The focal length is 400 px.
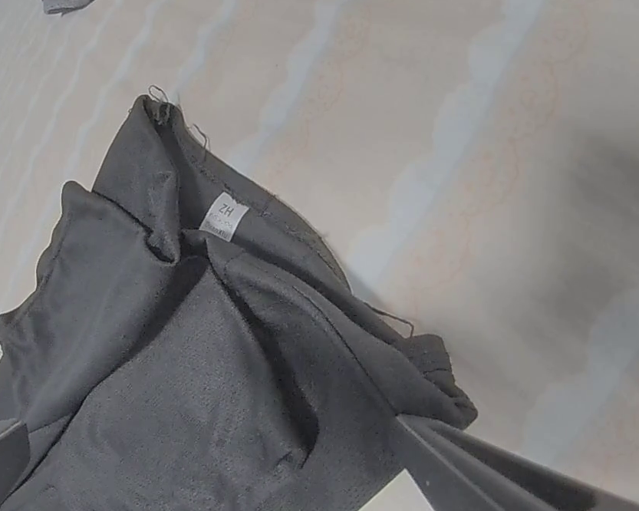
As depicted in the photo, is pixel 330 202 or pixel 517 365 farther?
pixel 330 202

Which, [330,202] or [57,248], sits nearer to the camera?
[330,202]

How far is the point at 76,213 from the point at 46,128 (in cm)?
15.2

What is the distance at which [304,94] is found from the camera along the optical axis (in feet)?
0.549

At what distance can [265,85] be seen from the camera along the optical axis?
0.178 metres

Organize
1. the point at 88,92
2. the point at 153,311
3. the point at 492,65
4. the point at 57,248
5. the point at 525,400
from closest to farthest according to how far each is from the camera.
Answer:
the point at 525,400, the point at 492,65, the point at 153,311, the point at 57,248, the point at 88,92

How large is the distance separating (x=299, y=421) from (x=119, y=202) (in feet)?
0.496

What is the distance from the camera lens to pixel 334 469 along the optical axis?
12.0 cm

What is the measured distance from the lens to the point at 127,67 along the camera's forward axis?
0.786ft

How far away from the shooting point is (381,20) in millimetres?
155

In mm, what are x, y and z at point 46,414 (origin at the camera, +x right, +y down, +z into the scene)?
(-151, 96, 185)

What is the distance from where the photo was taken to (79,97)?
26.8 centimetres

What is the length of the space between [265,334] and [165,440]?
0.065 meters

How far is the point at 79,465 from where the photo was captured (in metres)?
0.166

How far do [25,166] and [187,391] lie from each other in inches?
11.61

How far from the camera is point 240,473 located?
12.9 centimetres

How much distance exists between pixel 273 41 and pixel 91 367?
0.613ft

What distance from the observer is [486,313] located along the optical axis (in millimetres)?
122

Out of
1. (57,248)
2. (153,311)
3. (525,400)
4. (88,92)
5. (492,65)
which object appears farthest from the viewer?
(88,92)

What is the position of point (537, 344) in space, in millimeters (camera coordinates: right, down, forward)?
(64, 26, 113)

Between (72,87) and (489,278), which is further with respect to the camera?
(72,87)

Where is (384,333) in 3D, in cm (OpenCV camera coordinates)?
(2.1, 2.4, 12.6)

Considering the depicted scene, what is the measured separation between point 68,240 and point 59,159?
0.100 meters
